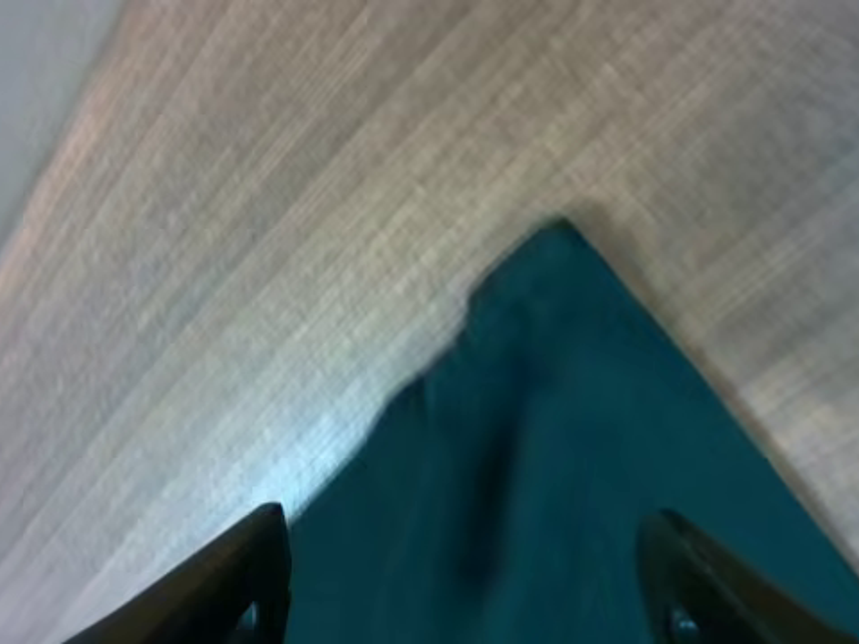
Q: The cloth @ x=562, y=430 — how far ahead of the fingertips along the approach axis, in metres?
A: 0.059 metres
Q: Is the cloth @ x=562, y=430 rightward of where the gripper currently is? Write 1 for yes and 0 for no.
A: 1
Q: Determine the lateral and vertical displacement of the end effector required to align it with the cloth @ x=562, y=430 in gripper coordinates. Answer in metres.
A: right 0.023 metres, down 0.021 metres
